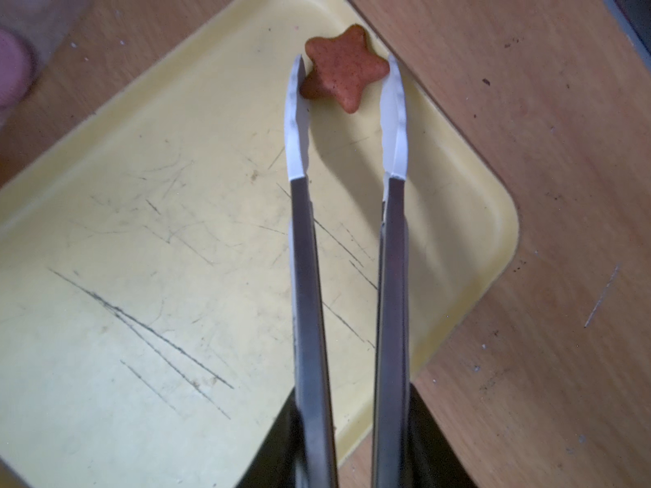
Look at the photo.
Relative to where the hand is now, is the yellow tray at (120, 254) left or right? Left
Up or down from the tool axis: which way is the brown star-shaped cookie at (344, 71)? Up
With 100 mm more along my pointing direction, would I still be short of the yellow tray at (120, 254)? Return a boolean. False
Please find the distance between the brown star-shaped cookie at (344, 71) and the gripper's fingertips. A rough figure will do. Approximately 16 cm
